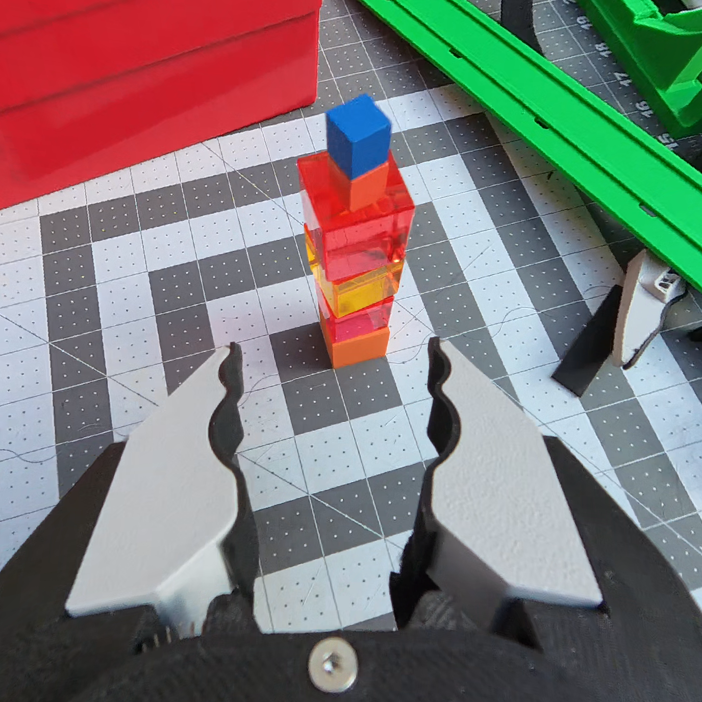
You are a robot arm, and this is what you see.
Distance of the spot at pixel (x=235, y=333) from the lens?

The spot at pixel (x=235, y=333) is at a depth of 0.198 meters.

Of the spot at pixel (x=474, y=273) and the spot at pixel (x=462, y=445), which has the smaller depth?

Of the two, the spot at pixel (x=474, y=273) and the spot at pixel (x=462, y=445), the one nearest the camera is the spot at pixel (x=462, y=445).

At what distance from the camera does the spot at pixel (x=64, y=333) appear?

The depth of the spot at pixel (x=64, y=333) is 0.196 meters.

